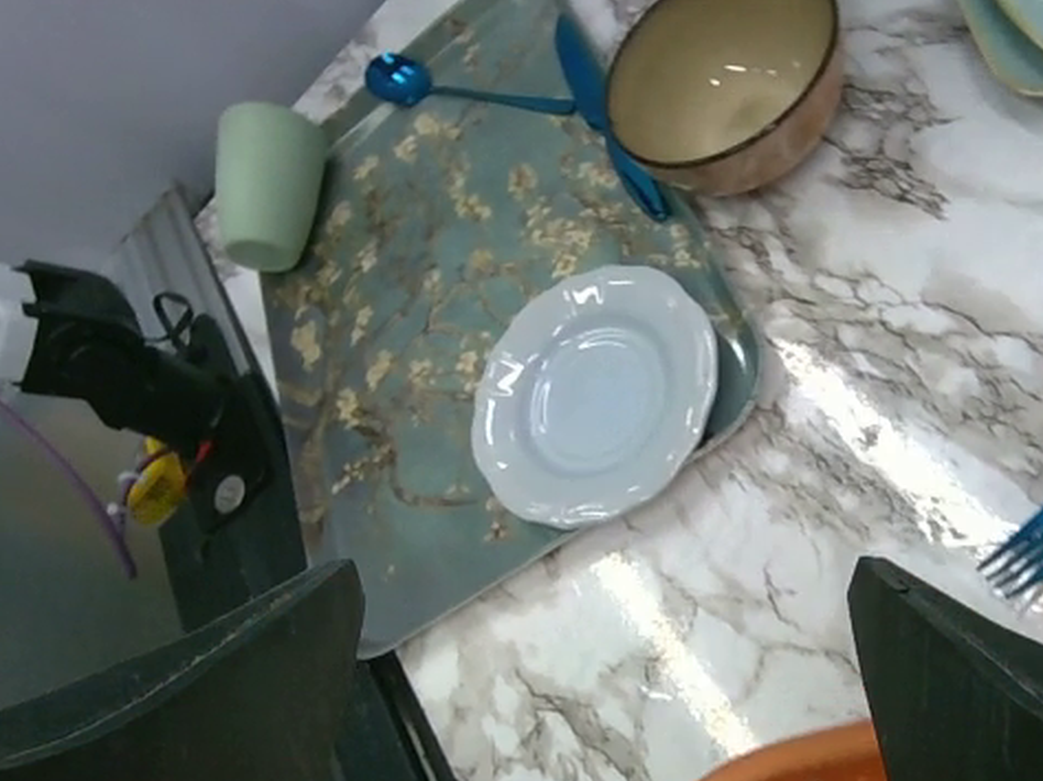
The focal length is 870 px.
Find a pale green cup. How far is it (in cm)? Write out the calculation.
Pixel: (271, 152)
Edge pixels: (252, 267), (277, 107)
Size in the image = sqrt((277 - 252)^2 + (267 - 107)^2) = 162 px
Actual size ≈ 12.1 cm
Distance = focal length * actual size / size in the image = 870 * 12.1 / 162 = 65.0 cm
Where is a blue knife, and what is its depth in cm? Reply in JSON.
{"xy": [575, 56], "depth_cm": 58.0}
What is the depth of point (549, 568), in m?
0.466
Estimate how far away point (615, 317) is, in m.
0.473
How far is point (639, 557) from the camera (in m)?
0.442
